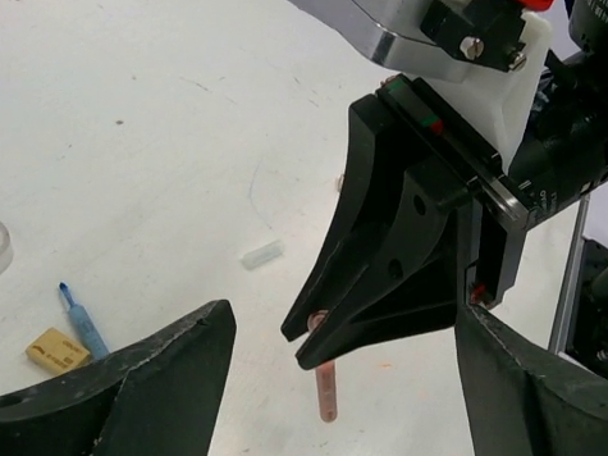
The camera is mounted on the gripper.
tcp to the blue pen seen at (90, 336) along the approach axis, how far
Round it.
That'd be 9 centimetres.
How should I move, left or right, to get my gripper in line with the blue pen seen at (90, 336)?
Should be left.
